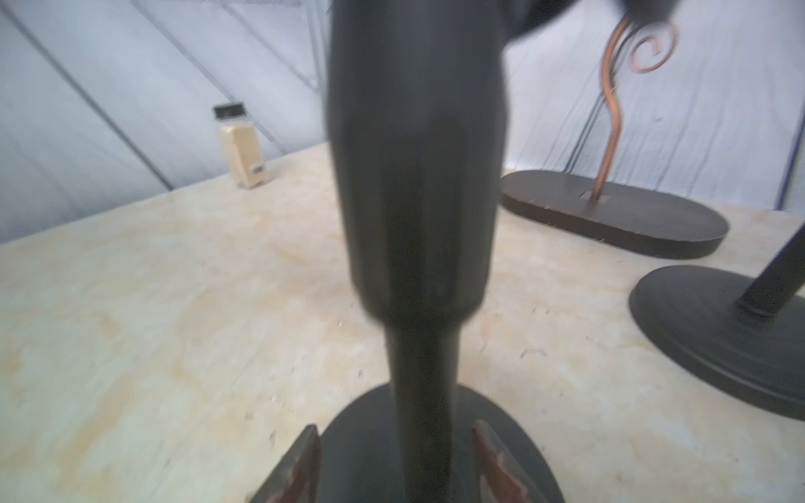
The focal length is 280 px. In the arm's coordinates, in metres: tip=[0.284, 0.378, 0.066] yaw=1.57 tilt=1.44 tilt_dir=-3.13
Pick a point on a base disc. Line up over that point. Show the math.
Base disc: at (722, 330)
Spot straight below the gripper: (406, 496)
Gap right in the picture ≈ 0.195 m
Gap up in the picture ≈ 0.075 m
Picture right, in the arm's axes = (cos(yaw), sin(yaw)) = (cos(1.57), sin(1.57)) = (0.001, 1.000)
Picture up, in the arm's axes = (-sin(yaw), cos(yaw)) = (-1.000, 0.001)
Move = gap right × picture right + gap up × picture up = 0.195 × (0.001, 1.000) + 0.075 × (-1.000, 0.001) = (-0.075, 0.195) m
New position = tip + move = (0.284, 0.378) + (-0.075, 0.195) = (0.209, 0.573) m
Distance to move = √((-0.075)² + 0.195²) = 0.209 m
Lined up already (within 0.02 m)? 0.209 ≥ 0.02, so no
